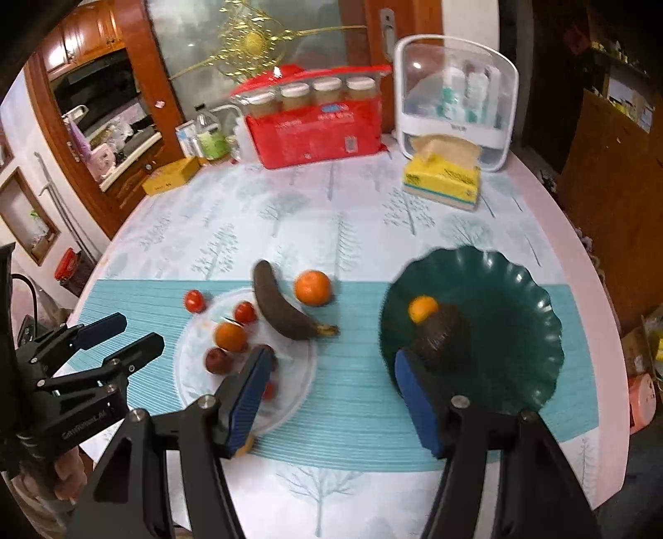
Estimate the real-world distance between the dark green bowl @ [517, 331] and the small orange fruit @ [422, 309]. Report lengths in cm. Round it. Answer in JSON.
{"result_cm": 14}
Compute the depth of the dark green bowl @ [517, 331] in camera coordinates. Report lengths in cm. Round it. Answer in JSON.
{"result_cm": 25}
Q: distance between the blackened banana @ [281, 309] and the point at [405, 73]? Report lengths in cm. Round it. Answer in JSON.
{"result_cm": 48}
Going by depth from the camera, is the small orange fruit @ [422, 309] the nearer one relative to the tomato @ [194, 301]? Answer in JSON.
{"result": true}
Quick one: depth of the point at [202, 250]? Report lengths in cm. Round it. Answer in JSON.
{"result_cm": 42}
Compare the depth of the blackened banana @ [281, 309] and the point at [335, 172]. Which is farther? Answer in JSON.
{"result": "point at [335, 172]"}
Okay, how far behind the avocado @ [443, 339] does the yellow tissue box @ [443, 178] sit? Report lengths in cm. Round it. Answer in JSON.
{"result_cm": 15}
